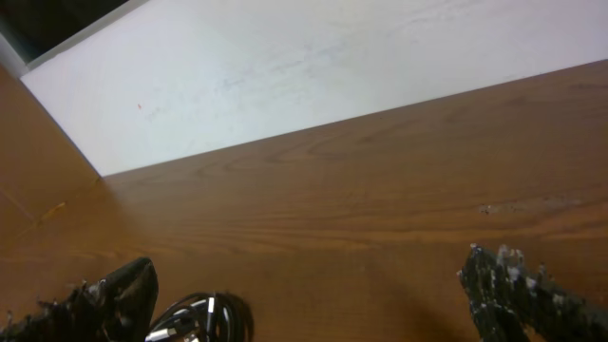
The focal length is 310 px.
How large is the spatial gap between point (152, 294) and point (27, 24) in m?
1.054

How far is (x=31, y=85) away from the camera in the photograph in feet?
2.845

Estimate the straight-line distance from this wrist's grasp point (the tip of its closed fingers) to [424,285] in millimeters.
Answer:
209

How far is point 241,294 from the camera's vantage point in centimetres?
33.0

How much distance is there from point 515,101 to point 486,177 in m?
0.185

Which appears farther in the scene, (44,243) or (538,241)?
(44,243)

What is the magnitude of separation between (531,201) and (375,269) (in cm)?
16.3

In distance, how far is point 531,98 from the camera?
44.1 cm

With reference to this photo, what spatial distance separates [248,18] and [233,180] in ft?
1.006

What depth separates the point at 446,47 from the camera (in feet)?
1.682

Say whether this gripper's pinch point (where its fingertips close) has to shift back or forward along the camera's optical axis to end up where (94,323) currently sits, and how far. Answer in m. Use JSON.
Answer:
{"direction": "back", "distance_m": 0.026}

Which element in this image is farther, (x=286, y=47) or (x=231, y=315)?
(x=286, y=47)

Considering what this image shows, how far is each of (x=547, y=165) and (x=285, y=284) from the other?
0.997 feet

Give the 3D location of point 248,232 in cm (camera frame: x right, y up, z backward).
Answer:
(-7.1, -8.5, -41.7)

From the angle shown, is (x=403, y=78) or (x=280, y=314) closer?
(x=280, y=314)

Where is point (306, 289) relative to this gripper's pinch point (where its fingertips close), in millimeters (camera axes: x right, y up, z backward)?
(5, -84, -210)

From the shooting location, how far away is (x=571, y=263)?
234 mm

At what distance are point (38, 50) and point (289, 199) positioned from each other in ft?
2.885

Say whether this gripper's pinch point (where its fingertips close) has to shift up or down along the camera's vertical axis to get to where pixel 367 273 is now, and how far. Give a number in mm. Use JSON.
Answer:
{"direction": "down", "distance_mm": 64}

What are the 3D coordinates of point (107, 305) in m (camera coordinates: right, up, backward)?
(-0.046, -0.032, -0.073)

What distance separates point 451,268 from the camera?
0.266m

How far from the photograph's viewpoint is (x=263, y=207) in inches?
17.83

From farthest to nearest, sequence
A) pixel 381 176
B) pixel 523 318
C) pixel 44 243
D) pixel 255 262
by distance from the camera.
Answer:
pixel 44 243 → pixel 381 176 → pixel 255 262 → pixel 523 318

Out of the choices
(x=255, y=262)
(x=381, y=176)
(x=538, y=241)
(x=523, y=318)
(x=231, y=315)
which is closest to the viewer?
(x=523, y=318)

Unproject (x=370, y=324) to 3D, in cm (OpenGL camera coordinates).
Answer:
(5.7, -12.7, -25.2)

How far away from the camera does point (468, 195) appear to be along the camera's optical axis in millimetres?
329

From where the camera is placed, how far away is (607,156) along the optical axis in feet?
1.006
